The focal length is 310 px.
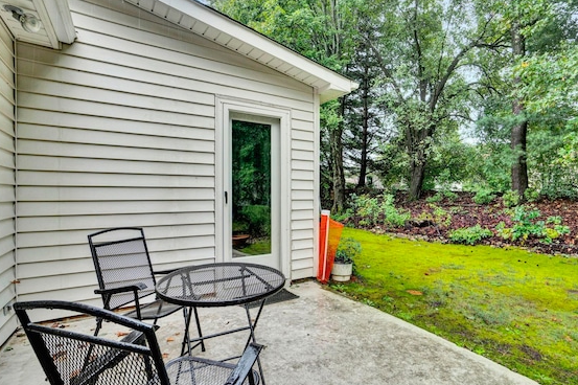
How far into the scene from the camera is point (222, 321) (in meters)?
2.85

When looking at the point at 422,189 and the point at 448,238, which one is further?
the point at 422,189

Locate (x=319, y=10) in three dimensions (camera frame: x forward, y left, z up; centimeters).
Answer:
(973, -97, 564)

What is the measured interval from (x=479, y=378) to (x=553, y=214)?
22.3ft

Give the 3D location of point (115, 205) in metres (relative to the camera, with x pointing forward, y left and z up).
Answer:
(3.06, 1.65, -0.13)

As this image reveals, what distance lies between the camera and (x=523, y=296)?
11.6ft

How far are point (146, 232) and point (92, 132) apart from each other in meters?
1.06

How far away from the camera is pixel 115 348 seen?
33.6 inches

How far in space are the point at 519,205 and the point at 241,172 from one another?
7447 millimetres

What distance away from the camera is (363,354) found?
2.24 meters

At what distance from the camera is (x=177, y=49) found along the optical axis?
11.0 ft

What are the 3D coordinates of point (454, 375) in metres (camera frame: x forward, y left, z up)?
(1.97, -1.08, -1.19)

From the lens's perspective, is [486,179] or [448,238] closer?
[448,238]

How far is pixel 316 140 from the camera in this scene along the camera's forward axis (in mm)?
4172

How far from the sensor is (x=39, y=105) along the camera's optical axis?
2.81 metres

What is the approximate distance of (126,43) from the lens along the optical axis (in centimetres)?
313

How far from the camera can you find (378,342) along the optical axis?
2.41 m

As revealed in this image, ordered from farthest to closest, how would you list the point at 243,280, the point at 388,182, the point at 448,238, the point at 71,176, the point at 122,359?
the point at 388,182
the point at 448,238
the point at 71,176
the point at 243,280
the point at 122,359

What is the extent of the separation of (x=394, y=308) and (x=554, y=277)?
2.76m

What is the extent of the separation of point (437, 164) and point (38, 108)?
10655 mm

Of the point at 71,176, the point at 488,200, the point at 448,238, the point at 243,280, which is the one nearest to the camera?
the point at 243,280

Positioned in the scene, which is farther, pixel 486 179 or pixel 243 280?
pixel 486 179

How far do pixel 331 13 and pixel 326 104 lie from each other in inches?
122
